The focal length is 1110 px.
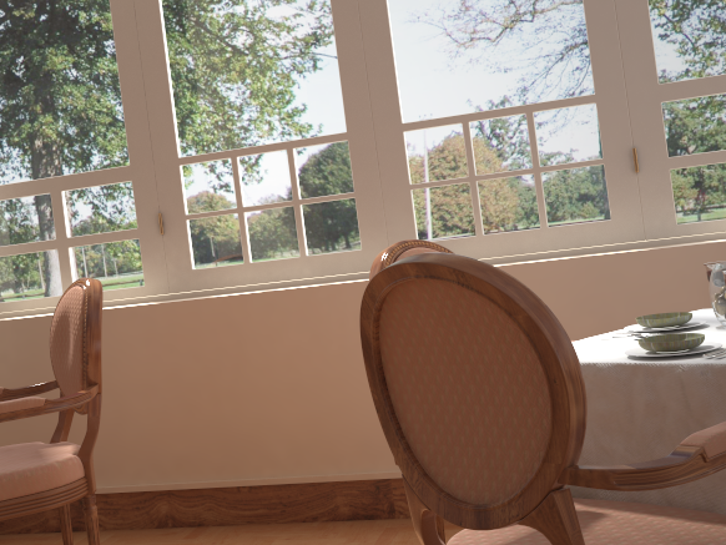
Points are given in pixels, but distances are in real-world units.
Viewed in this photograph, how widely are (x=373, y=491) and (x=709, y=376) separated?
6.51 feet

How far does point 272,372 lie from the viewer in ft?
12.5

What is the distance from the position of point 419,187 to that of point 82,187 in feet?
4.19

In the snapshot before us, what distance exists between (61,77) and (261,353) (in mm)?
1314

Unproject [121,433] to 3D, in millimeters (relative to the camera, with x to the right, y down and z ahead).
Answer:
(-870, 581, 3954)

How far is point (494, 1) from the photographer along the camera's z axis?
3720 millimetres

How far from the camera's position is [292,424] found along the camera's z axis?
12.5 feet

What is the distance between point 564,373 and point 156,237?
2.73 meters

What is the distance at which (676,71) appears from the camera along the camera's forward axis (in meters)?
3.61

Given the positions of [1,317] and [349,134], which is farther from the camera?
[1,317]

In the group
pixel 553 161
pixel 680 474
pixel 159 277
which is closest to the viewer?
pixel 680 474

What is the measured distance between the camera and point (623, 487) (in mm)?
1553

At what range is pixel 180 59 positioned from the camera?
3975 millimetres

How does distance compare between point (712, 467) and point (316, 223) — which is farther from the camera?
point (316, 223)

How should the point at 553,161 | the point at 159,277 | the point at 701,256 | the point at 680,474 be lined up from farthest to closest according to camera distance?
the point at 159,277 > the point at 553,161 > the point at 701,256 > the point at 680,474

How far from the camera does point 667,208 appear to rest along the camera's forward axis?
3638mm

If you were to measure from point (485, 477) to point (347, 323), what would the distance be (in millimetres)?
2099

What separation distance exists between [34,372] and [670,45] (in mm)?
2483

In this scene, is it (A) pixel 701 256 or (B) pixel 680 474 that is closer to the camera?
(B) pixel 680 474

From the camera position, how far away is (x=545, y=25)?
3690 millimetres

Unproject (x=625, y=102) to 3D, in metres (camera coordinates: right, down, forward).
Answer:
(0.84, -0.55, 3.64)

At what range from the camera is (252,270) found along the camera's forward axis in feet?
13.0

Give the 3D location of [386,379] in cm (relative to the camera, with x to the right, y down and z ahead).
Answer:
(4, 17, 178)
